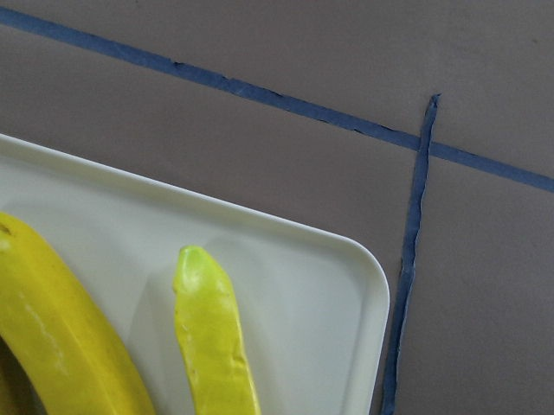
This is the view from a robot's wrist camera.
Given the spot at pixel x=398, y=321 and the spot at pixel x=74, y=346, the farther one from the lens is the spot at pixel x=398, y=321.
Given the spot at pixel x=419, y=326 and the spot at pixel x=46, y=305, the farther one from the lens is the spot at pixel x=419, y=326.
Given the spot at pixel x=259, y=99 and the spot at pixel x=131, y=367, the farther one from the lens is the spot at pixel x=259, y=99.
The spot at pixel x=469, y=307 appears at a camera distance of 252 millimetres.
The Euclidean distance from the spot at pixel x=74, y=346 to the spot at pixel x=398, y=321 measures 173 millimetres.
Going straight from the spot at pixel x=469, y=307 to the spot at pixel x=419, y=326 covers 37 millimetres.
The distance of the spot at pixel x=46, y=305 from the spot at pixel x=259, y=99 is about 156 millimetres.
